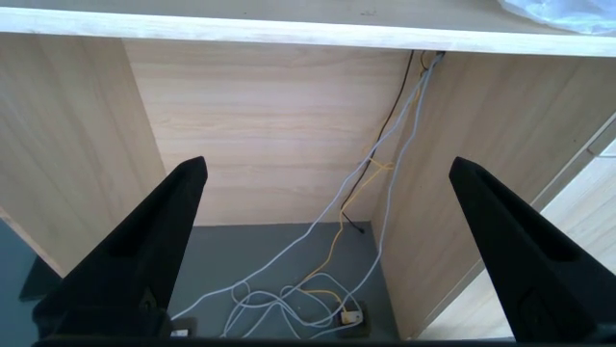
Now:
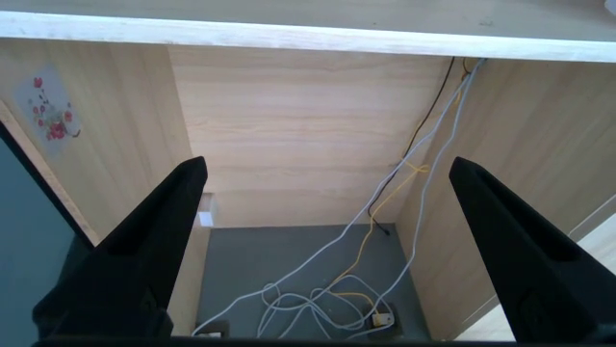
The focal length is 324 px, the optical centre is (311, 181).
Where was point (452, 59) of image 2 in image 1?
[411, 54]
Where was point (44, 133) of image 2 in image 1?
out of view
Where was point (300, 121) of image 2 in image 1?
[264, 119]
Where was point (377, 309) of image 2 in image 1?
[345, 307]
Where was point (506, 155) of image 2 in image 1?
[459, 151]
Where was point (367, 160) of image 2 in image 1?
[335, 158]
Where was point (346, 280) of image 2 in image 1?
[316, 278]
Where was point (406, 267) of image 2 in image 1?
[374, 264]
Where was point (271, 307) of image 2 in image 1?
[240, 305]
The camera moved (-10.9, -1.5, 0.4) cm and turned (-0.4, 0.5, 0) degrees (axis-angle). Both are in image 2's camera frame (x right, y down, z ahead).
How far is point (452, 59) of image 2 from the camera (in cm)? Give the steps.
Match in image 1: (411, 54)
Lens distortion: small
Without the rotation = (411, 54) rotated by (0.4, -0.5, 0) degrees = (408, 52)
Shift in x = 408 - 452 = -44 px
Pixels from centre = 408 - 311 = 97 px
Depth = (focal length * move right - pixels from centre * move ahead) / shift = (324 * (-10.9) - 97 * 0.4) / (-44) = (-3531.6 - 38.8) / (-44) = -3570.4 / (-44) = 81.1 cm
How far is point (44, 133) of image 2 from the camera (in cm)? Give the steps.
Match in image 1: out of view, so can't triangulate
Depth ≈ 33.3 cm
